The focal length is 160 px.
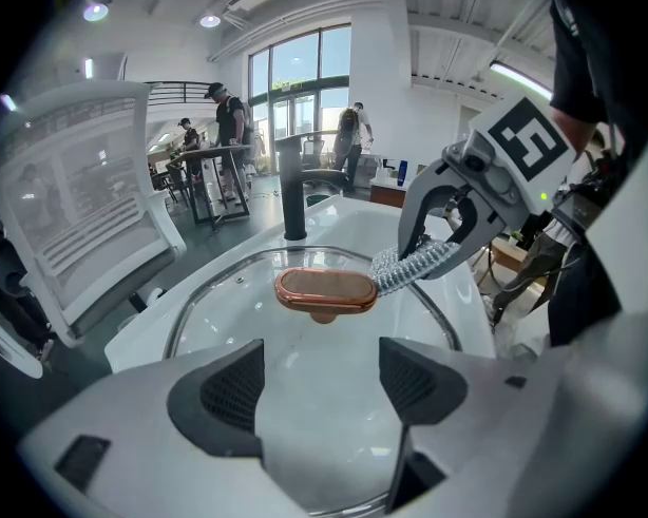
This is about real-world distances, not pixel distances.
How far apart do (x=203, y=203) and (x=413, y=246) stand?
108.75 inches

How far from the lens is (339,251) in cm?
27.9

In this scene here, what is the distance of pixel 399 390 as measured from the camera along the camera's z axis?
6.0 cm

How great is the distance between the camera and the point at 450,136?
224.7 centimetres

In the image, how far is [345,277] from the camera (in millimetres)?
111

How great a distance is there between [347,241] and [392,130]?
385.0 centimetres

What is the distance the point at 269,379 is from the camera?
0.389 ft

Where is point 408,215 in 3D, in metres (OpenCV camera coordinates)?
(0.088, -0.045, 0.150)

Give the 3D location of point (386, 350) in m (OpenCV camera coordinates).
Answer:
(0.033, 0.049, 0.073)

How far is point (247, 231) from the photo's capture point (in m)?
1.531

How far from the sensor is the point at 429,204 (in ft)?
0.486

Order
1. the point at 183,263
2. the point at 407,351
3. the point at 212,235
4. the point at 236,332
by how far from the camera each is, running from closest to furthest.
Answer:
the point at 407,351, the point at 236,332, the point at 183,263, the point at 212,235

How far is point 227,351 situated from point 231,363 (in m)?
0.011

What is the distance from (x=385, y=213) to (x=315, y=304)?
45.6cm

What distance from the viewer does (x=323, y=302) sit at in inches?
3.76

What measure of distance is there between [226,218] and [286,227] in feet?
6.067

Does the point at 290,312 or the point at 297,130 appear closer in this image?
the point at 290,312

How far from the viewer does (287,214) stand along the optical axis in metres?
0.285

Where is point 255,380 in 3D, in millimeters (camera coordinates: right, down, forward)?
(-36, 64, 67)

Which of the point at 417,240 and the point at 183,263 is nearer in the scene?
the point at 417,240

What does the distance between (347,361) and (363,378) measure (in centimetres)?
2.2

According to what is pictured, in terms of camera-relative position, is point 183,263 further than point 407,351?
Yes

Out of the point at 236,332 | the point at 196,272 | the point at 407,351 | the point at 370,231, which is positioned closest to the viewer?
the point at 407,351
